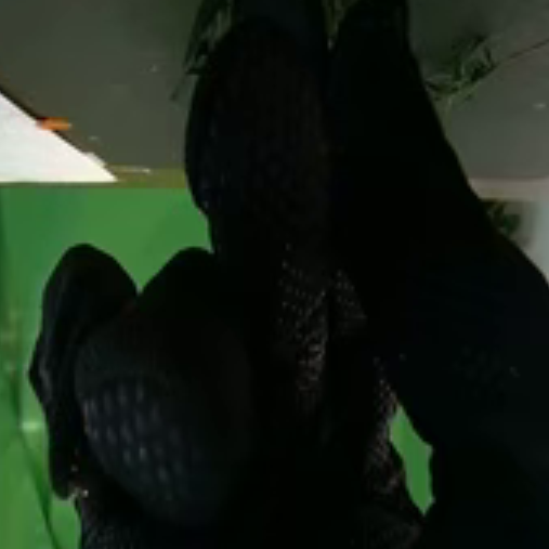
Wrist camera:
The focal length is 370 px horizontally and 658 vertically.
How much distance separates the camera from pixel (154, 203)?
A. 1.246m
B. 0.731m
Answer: A
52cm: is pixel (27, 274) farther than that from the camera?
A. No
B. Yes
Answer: B
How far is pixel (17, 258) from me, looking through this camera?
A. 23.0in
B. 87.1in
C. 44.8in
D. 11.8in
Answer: C
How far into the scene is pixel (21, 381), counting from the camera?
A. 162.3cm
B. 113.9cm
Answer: B
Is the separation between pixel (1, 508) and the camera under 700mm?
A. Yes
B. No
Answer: B
